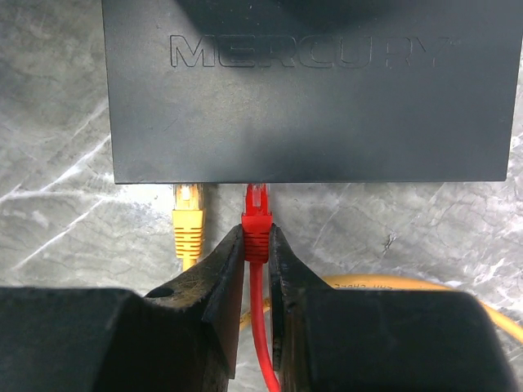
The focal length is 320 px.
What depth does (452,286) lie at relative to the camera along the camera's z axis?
0.542ft

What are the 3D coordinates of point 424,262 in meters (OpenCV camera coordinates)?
(0.080, 0.035, 0.163)

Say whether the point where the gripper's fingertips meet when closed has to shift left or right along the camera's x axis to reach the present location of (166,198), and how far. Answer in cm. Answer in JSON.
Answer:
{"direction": "left", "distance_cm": 4.3}

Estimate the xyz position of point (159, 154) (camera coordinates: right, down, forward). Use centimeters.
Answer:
(-4.3, -1.5, 12.6)

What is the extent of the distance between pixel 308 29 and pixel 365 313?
11.4 cm

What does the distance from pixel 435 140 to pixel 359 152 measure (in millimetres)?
30

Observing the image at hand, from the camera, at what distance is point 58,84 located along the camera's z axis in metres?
0.144

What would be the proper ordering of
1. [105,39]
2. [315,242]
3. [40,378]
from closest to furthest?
[40,378], [105,39], [315,242]

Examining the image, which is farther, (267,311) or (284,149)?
(267,311)

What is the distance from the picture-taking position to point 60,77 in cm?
14.3

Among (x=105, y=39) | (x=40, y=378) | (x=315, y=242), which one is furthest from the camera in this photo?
(x=315, y=242)

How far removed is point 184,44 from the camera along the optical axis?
11.9 cm

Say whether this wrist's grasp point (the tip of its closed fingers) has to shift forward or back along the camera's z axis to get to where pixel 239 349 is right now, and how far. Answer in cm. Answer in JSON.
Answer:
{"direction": "forward", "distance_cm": 1.9}

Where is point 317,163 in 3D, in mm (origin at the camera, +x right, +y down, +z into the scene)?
(20, -12, 127)

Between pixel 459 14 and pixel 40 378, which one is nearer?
pixel 40 378

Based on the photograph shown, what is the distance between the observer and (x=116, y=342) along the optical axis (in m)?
0.034

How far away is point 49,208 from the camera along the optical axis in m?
0.153

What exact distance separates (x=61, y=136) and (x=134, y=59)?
59mm

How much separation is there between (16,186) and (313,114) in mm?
142

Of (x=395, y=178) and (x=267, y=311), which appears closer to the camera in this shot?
(x=395, y=178)

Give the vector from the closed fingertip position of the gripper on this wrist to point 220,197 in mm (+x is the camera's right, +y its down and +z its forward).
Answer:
(-17, -17, 5)

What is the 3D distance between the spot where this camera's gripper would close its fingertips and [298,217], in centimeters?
2.3

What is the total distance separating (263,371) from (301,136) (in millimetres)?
112

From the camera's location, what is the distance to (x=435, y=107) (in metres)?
0.125

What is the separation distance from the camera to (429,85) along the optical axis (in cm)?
12.4

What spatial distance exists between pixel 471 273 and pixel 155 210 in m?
0.163

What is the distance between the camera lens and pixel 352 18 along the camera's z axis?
0.119 meters
